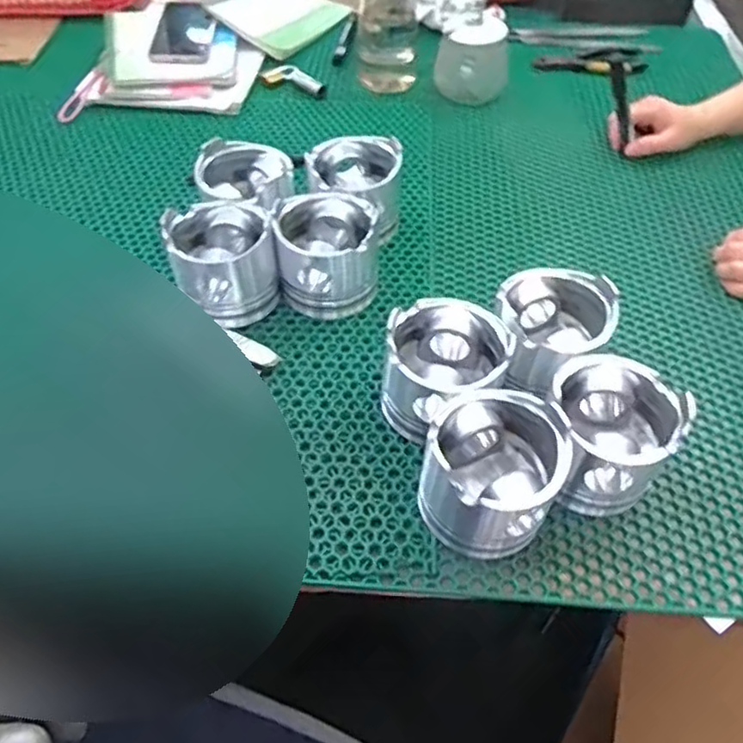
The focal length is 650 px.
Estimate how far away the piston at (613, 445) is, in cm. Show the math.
Edges: (609, 354), (609, 516)
Physical size: about 12.0 cm
Size in pixels = 516 - 354 = 162 px
Depth = focal length * physical size / size in pixels = 650 * 12.0 / 162 = 48.1 cm
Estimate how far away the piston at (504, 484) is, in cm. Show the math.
Edges: (492, 388), (492, 560)
Physical size: about 12.0 cm
Size in pixels = 560 - 388 = 172 px
Depth = focal length * physical size / size in pixels = 650 * 12.0 / 172 = 45.3 cm
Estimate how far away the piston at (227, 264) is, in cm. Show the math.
Edges: (225, 201), (225, 327)
Physical size: about 11.6 cm
Size in pixels = 327 - 201 = 126 px
Depth = focal length * physical size / size in pixels = 650 * 11.6 / 126 = 59.8 cm
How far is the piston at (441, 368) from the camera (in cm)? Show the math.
Edges: (420, 299), (421, 444)
Physical size: about 11.4 cm
Size in pixels = sqrt((421 - 420)^2 + (444 - 299)^2) = 145 px
Depth = focal length * physical size / size in pixels = 650 * 11.4 / 145 = 51.1 cm
